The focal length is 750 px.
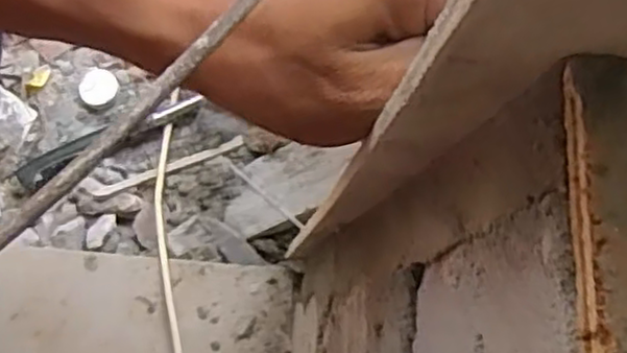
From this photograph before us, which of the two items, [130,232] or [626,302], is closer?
[626,302]

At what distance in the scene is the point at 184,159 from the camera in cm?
77.4

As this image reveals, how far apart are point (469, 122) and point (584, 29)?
2.42 inches

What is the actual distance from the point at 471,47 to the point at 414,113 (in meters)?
0.05

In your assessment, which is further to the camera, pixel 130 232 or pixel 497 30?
pixel 130 232

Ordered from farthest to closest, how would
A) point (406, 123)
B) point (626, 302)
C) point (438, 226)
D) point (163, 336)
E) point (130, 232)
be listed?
point (130, 232), point (163, 336), point (438, 226), point (406, 123), point (626, 302)

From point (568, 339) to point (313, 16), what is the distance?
0.13m

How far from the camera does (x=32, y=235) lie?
0.75 metres

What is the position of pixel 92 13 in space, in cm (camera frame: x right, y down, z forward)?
(-7.8, -5.8, 25.7)

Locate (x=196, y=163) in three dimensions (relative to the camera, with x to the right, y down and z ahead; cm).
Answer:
(-12.2, -1.4, 77.2)

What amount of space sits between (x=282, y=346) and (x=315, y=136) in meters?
0.46

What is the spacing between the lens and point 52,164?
73.6cm

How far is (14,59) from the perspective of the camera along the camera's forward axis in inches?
30.61

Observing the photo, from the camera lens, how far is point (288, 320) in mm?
692

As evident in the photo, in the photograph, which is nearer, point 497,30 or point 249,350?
point 497,30

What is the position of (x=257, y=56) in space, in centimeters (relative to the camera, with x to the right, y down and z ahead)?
(-1.9, -3.9, 24.5)

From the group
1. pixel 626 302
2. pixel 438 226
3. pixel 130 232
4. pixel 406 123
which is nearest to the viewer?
pixel 626 302

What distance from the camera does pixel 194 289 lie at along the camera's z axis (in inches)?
27.12

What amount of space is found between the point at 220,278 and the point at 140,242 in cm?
11.0

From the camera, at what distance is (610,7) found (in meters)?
0.14

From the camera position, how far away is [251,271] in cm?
69.9

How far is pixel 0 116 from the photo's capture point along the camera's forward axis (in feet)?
2.54

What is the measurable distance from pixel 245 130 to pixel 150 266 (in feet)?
0.61
